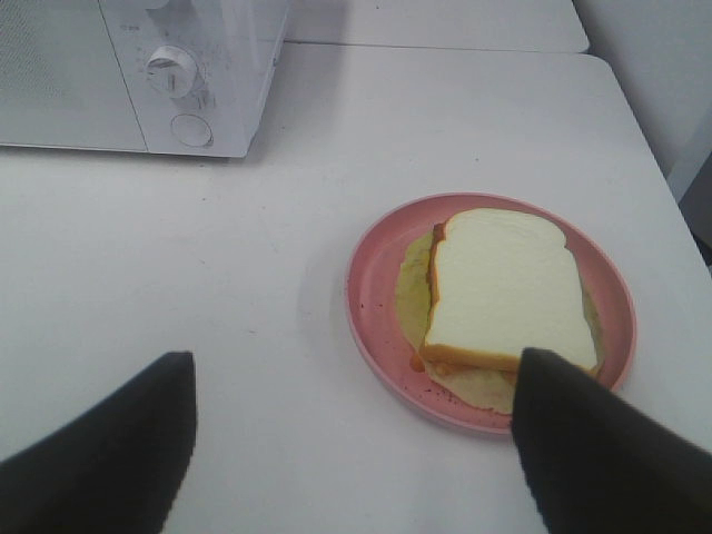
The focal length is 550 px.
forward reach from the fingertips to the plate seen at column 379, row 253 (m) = 0.32
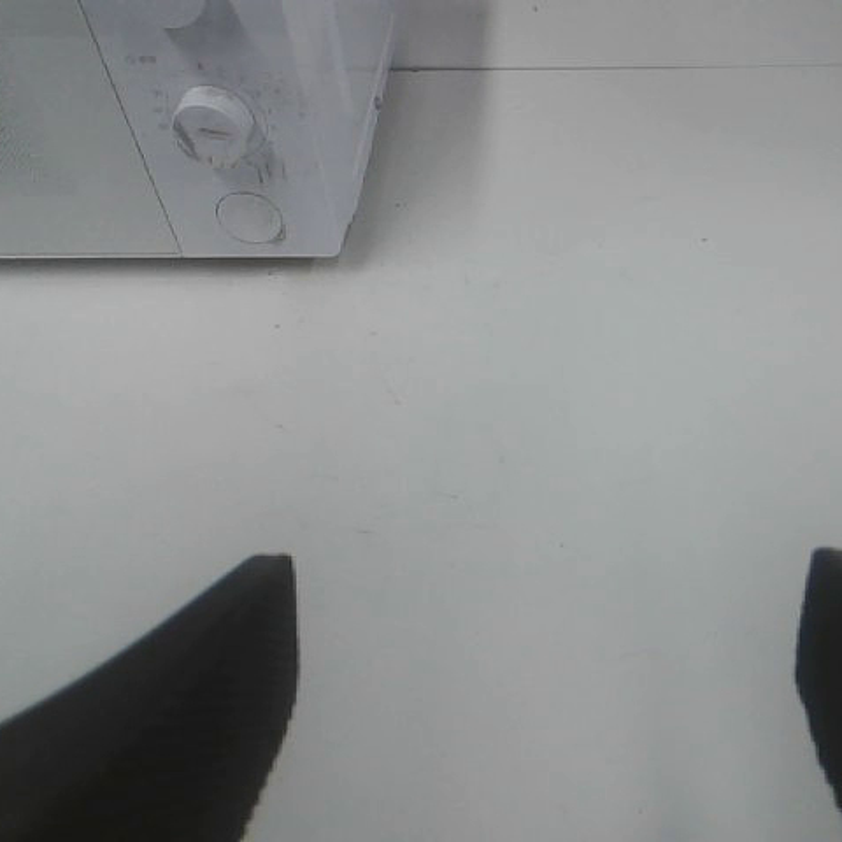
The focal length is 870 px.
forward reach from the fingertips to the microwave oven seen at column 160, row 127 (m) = 0.38
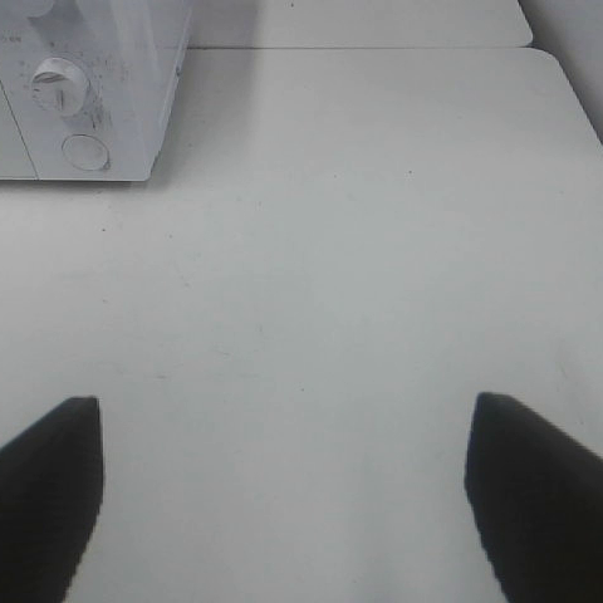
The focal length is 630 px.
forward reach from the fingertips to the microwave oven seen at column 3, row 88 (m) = 0.38
